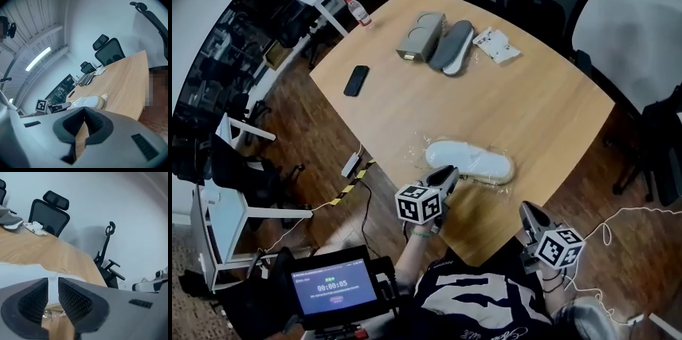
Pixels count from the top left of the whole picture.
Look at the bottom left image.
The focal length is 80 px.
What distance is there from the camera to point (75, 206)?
1.28 metres

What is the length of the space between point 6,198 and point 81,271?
2.07 m

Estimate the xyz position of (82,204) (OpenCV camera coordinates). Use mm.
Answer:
(35, -885, 1295)

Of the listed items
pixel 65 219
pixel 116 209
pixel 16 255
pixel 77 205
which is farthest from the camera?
pixel 116 209

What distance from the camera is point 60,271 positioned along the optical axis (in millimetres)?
291

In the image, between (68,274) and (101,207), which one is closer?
(68,274)

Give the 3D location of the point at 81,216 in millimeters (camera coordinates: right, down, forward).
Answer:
(-16, -680, 1373)

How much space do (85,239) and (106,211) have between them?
63.8 centimetres

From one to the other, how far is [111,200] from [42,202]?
48.69 inches

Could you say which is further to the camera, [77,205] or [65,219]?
[77,205]

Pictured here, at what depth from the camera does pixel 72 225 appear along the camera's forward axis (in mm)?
1402

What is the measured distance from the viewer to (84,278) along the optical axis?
13.97 inches

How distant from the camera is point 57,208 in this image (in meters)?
0.91

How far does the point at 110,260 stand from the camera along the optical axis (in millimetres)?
1695

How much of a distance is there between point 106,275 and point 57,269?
107.7 cm

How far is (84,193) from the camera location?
1221 mm

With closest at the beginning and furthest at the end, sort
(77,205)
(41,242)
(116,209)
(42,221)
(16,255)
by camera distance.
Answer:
(16,255) < (41,242) < (42,221) < (77,205) < (116,209)

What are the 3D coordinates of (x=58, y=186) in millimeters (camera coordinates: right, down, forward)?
(-357, -1231, 1092)

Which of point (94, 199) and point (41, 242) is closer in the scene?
point (41, 242)

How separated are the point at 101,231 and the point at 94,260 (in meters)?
0.55

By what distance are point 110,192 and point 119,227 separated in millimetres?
665

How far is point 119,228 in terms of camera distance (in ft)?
5.19

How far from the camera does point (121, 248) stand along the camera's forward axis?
1753 mm
